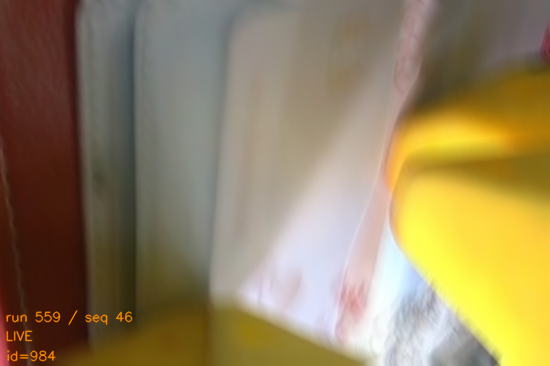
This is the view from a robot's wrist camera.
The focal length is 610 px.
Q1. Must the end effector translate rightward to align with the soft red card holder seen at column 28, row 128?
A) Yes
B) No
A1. B

